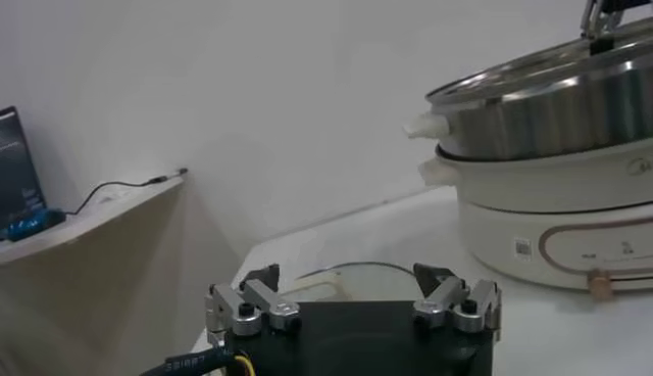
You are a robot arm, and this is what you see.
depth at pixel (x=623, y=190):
27.3cm.
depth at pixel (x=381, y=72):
68.5cm.
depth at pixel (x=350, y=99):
70.4cm.
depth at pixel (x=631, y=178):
26.8cm.
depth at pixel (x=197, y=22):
68.0cm.
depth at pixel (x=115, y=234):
81.6cm.
